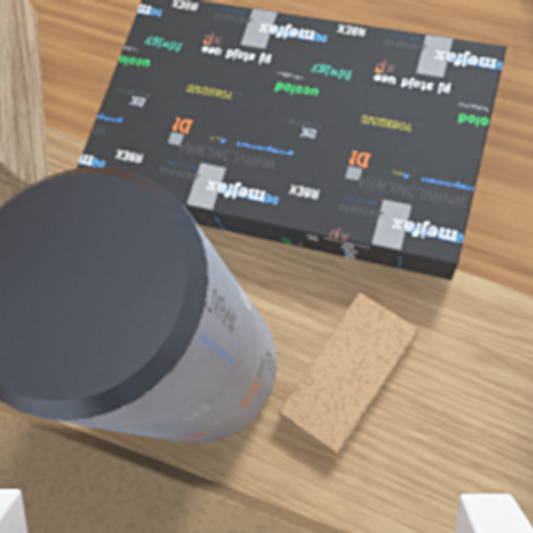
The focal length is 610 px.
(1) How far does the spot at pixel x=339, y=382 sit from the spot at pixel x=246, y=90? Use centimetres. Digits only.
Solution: 13.6
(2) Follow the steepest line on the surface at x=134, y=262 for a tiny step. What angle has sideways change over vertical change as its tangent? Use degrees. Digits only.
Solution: 90
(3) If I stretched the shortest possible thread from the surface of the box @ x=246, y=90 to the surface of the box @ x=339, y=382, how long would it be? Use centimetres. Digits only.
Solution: 1.7
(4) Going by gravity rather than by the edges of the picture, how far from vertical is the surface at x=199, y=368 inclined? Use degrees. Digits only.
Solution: 0
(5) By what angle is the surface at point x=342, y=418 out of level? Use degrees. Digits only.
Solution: 0
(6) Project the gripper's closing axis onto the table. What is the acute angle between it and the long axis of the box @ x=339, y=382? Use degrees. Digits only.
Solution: 56
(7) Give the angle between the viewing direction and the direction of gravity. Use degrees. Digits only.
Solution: 21
